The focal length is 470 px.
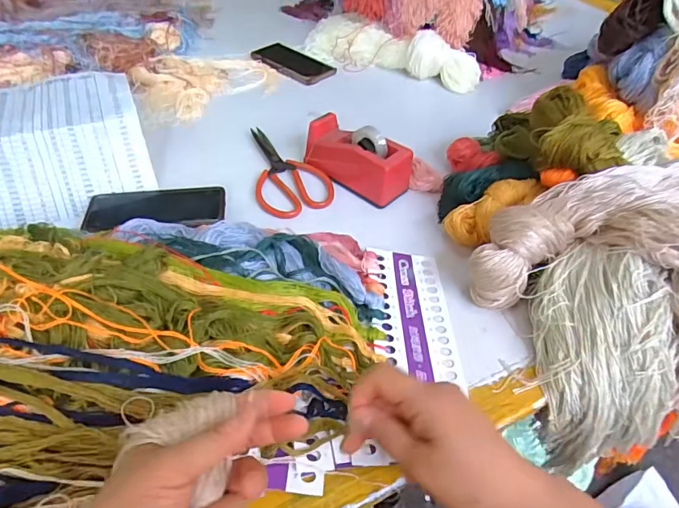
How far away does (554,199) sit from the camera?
472 mm

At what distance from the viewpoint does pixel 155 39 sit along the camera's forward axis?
0.862 meters

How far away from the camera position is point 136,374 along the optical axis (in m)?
0.409

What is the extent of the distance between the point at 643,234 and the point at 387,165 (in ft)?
0.930

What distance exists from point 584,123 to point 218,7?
3.094 feet

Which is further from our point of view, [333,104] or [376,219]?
[333,104]

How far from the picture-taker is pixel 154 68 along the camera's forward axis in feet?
2.755

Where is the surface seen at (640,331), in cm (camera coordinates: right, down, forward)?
(27.3, 7.0, 42.6)

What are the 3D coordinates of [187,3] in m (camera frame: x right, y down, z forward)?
(-0.349, -0.573, 1.078)

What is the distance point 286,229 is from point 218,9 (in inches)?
30.66

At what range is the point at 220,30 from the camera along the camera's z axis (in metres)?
1.016

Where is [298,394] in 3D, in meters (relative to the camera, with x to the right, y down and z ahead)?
(-0.036, 0.125, 0.421)

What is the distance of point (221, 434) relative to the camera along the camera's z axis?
27.9 cm

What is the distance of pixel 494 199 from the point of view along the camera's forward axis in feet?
1.779

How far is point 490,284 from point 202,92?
58.7cm

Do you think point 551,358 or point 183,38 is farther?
point 183,38

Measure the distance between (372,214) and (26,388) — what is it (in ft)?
1.347

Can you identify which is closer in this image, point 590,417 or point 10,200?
point 590,417

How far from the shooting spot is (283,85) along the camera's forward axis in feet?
2.762

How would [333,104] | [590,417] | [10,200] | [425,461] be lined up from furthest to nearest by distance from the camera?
[333,104], [10,200], [590,417], [425,461]

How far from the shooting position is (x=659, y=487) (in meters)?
0.990

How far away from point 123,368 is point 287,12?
94.6 centimetres

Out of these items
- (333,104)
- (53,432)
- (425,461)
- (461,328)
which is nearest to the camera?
(425,461)
